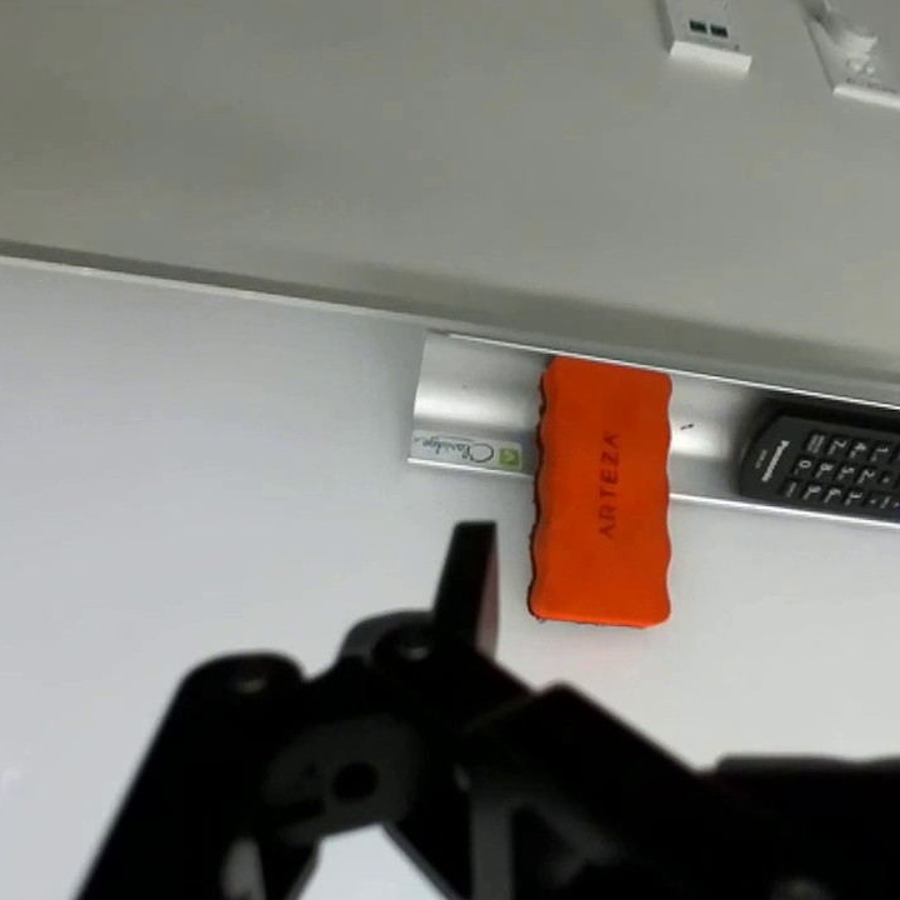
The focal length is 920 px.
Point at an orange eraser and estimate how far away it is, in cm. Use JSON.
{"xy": [604, 548], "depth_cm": 36.9}
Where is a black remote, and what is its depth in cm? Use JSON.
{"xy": [848, 460], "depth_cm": 42.3}
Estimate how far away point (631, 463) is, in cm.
38.4
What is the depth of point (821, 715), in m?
0.41
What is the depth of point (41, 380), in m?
0.40
